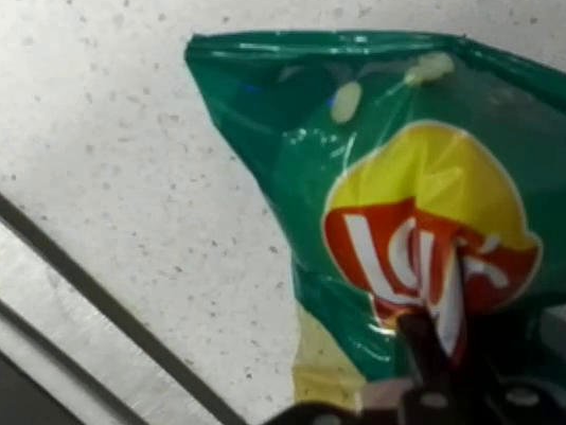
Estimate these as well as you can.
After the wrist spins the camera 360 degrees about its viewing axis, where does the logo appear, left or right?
right

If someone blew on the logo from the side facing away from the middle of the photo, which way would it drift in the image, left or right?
left

